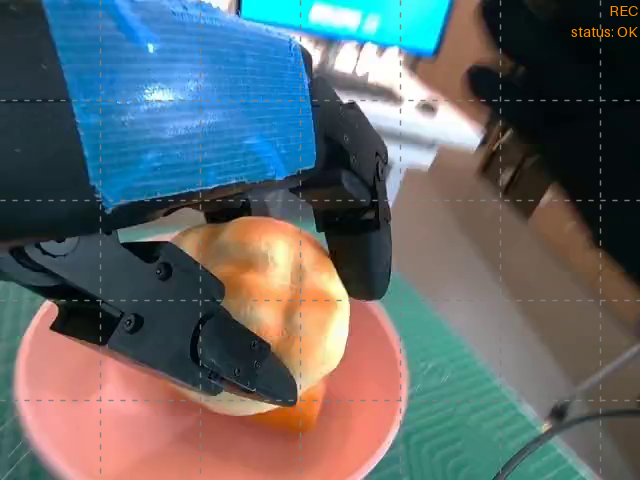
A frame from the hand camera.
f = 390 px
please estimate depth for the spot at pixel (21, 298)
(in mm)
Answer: 321
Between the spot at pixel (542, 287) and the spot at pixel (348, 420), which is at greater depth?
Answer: spot at pixel (542, 287)
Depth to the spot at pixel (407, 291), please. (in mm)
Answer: 465
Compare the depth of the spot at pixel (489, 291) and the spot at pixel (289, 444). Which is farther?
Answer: spot at pixel (489, 291)
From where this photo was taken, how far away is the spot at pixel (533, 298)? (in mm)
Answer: 2053
